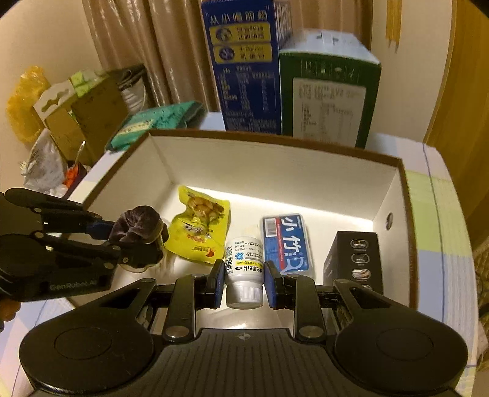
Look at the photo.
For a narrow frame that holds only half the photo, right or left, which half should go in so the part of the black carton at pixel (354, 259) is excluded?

left

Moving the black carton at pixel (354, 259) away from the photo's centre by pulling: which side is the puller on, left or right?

right

